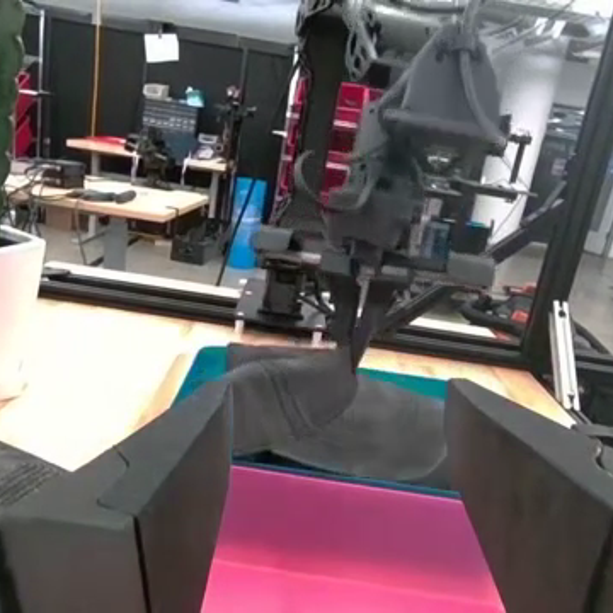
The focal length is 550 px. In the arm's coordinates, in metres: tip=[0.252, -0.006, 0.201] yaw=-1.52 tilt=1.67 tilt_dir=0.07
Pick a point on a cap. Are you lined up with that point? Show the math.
Cap: pixel (322, 409)
Going straight down, the gripper lands: below the image
Gap right in the image ≈ 0.030 m
Gap up in the image ≈ 0.257 m
Image right, in the arm's axes = (cos(yaw), sin(yaw)) = (cos(-1.52), sin(-1.52)) = (0.051, -0.999)
Image up, in the arm's axes = (-sin(yaw), cos(yaw)) = (0.999, 0.051)
Move = gap right · image right + gap up · image up = 0.030 · (0.051, -0.999) + 0.257 · (0.999, 0.051) = (0.258, -0.017) m
Target = tip + move = (0.252, -0.006) + (0.258, -0.017) = (0.510, -0.023) m
Distance to move = √(0.258² + (-0.017)²) = 0.259 m
Lined up (within 0.02 m)? 0.259 ≥ 0.02, so no
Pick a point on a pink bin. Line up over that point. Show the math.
Pink bin: pixel (338, 545)
Going straight down, the gripper lands: below the image
Gap right in the image ≈ 0.051 m
Gap up in the image ≈ 0.208 m
Image right, in the arm's axes = (cos(yaw), sin(yaw)) = (cos(-1.52), sin(-1.52)) = (0.051, -0.999)
Image up, in the arm's axes = (-sin(yaw), cos(yaw)) = (0.999, 0.051)
Move = gap right · image right + gap up · image up = 0.051 · (0.051, -0.999) + 0.208 · (0.999, 0.051) = (0.210, -0.040) m
Target = tip + move = (0.252, -0.006) + (0.210, -0.040) = (0.462, -0.046) m
Distance to move = √(0.210² + (-0.040)²) = 0.214 m
Lined up before moving (within 0.02 m)? 0.214 ≥ 0.02, so no
